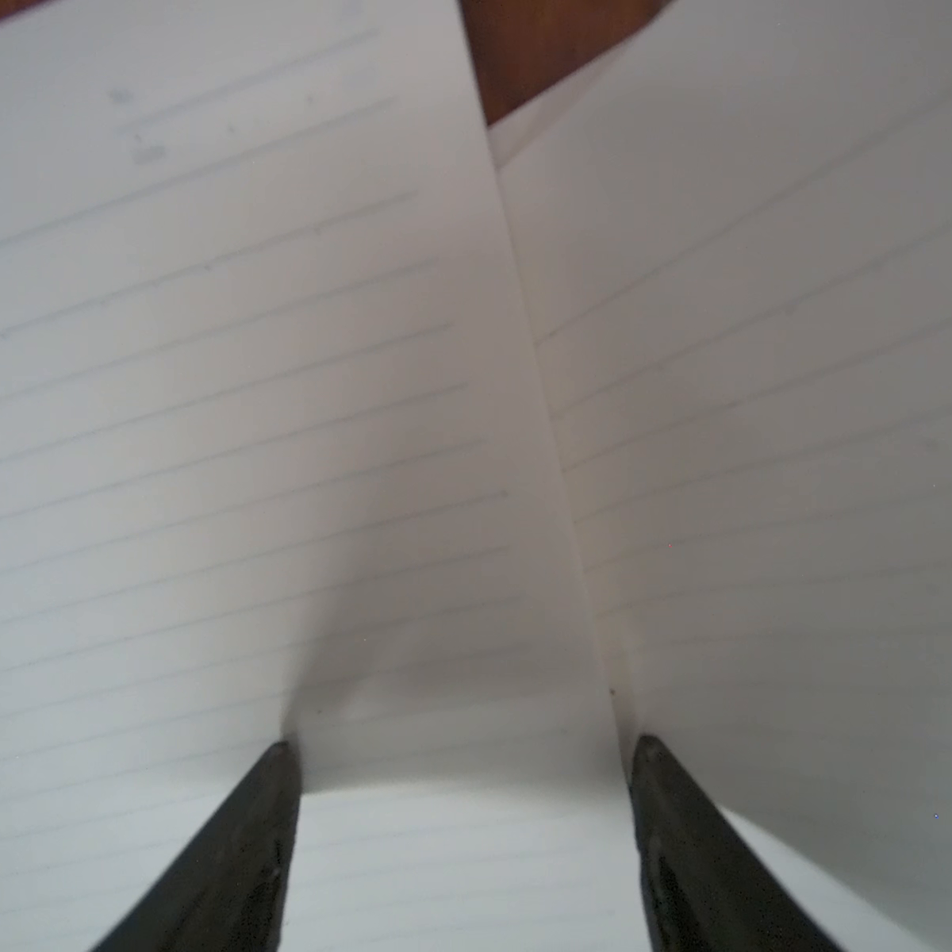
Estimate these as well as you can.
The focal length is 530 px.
shift to point the jaws at the notebook located at (227, 441) (metres; use signs: + is left and up) = (0.039, 0.055)
TCP advance needed to reach the page located at (867, 332) (metres) = 0.014
vertical aim offset for the page located at (867, 332), gripper frame (metres; positive means up) = 0.070
the notebook located at (227, 441) forward separation from fingertips along the approach axis (metres) = 0.012
